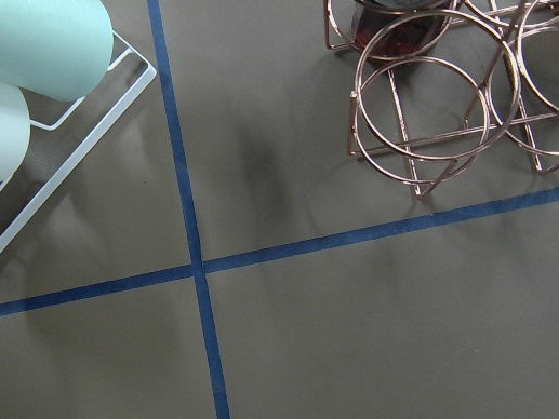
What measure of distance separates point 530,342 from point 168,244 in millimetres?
275

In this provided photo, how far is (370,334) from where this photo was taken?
0.367m

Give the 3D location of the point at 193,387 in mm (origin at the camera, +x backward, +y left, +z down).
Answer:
(-375, 65, 134)

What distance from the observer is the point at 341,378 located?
14.36 inches

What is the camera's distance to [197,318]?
0.383 meters

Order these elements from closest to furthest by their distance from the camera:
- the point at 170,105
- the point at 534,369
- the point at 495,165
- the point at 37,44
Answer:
the point at 37,44 < the point at 534,369 < the point at 495,165 < the point at 170,105

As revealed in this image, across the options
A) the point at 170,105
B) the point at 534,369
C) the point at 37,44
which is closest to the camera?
the point at 37,44

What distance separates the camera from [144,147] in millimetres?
410

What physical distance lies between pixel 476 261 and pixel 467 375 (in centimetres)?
8.1

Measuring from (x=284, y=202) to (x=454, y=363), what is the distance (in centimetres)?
16.9

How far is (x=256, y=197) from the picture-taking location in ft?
1.290

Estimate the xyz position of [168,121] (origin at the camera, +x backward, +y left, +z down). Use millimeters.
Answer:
(-412, 91, -72)

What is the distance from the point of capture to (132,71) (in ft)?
1.379

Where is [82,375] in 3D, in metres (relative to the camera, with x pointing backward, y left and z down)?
(-0.386, 0.153, 0.129)

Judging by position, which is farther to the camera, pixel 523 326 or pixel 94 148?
pixel 94 148

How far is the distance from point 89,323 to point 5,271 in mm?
85

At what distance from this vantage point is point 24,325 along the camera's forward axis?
0.398m

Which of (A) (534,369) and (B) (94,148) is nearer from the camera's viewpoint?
(A) (534,369)

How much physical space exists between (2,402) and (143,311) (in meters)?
0.134

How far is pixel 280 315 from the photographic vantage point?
0.377 metres

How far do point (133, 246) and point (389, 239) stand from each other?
0.655ft

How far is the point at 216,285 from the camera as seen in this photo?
1.266 ft

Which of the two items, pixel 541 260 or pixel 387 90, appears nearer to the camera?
pixel 541 260
